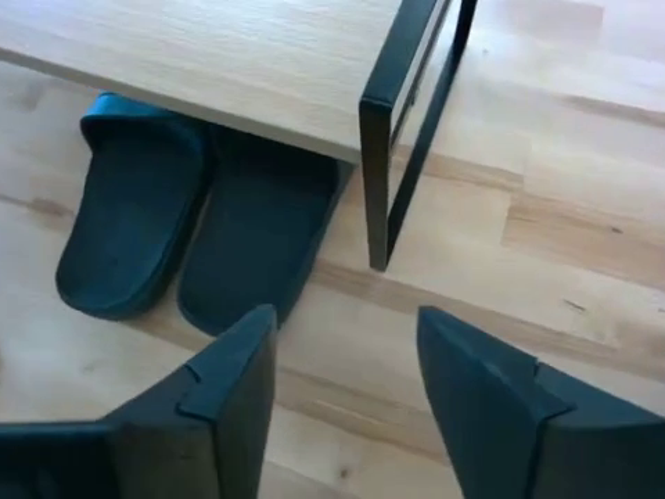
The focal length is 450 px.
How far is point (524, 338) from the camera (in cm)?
27.9
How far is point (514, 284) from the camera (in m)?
0.291
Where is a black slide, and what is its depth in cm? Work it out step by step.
Position in the image: (148, 143)
Edges: (82, 202), (196, 220)
Apparent span = √((196 − 82)² + (220 − 202)²) = 115 px
True span ≈ 8.5 cm
Depth = focal length × true span ÷ apparent span = 450 × 8.5 ÷ 115 = 33.3 cm
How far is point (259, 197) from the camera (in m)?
0.304
